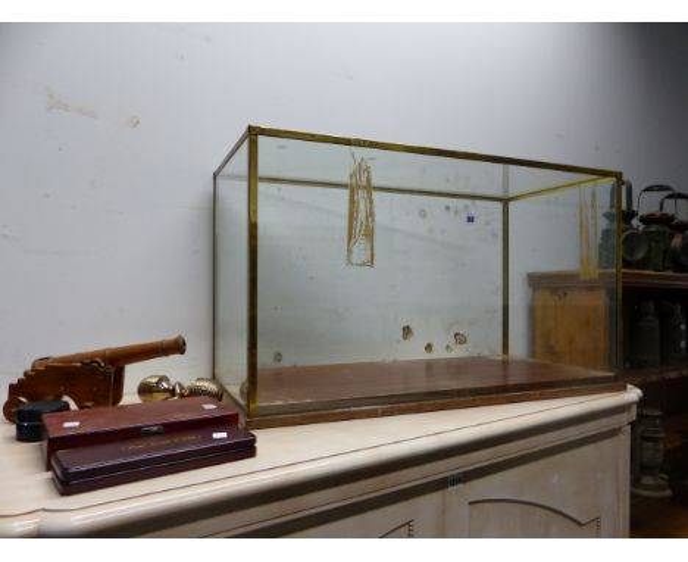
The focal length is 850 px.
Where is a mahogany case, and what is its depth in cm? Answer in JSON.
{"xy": [149, 456], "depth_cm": 124.7}
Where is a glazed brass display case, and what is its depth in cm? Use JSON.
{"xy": [399, 277], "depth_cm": 190.6}
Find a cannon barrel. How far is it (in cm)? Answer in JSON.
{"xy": [121, 353], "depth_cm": 153.1}
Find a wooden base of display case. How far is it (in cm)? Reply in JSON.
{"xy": [413, 387], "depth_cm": 169.6}
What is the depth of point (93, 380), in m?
1.497
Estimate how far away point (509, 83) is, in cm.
240.4
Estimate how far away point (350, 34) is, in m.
2.099
